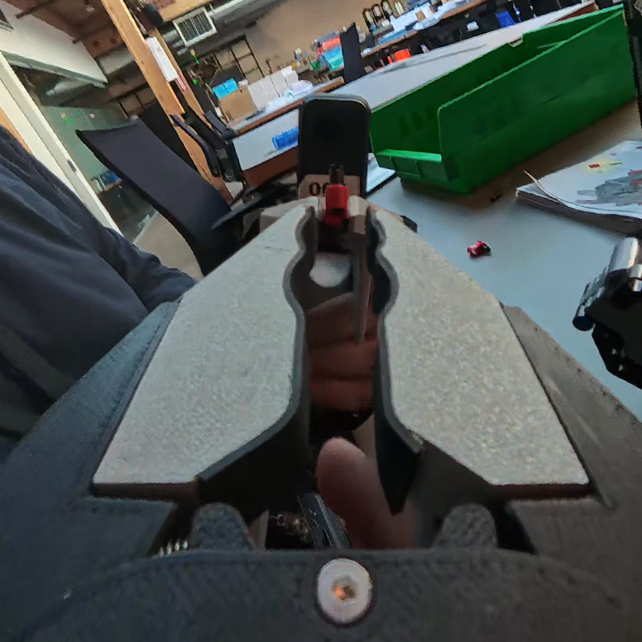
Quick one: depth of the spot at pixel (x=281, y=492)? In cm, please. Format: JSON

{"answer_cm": 8}

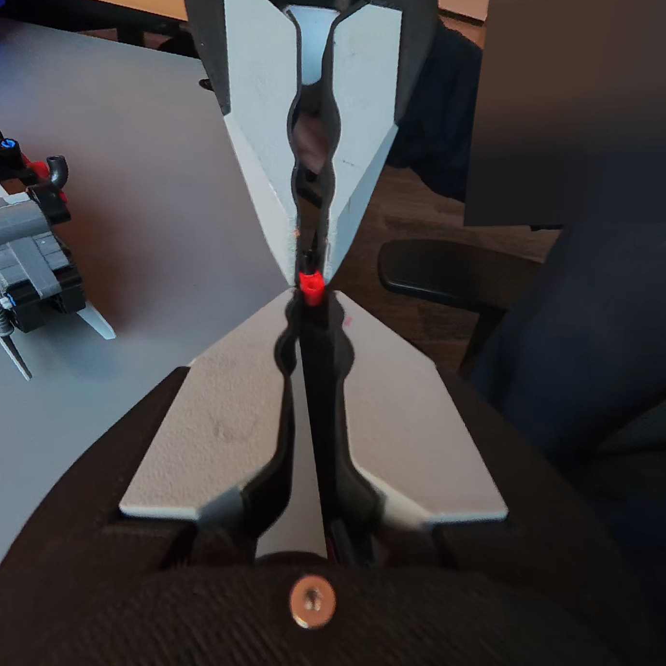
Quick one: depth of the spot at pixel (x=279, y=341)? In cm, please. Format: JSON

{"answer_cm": 10}

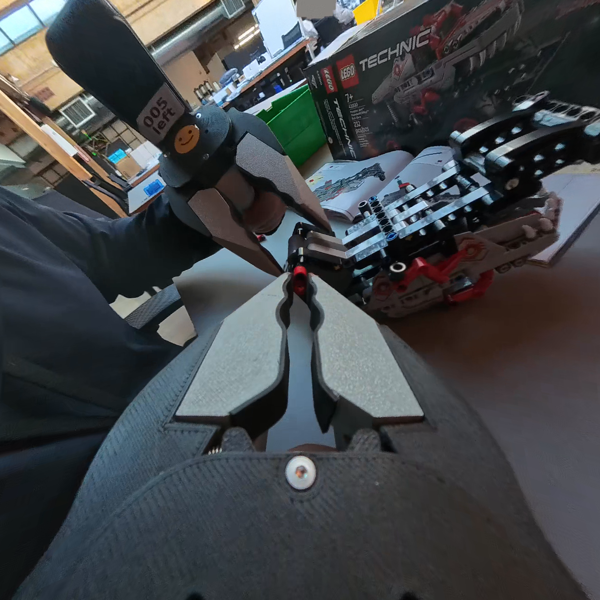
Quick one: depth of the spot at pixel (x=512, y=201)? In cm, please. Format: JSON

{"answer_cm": 13}

